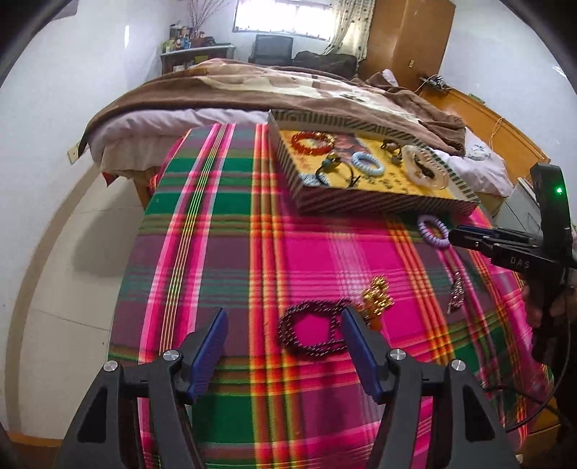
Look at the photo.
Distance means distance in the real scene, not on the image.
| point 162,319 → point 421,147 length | 20.5in |
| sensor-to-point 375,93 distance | 50.4in |
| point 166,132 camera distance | 17.7in |
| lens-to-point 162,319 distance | 5.2in |
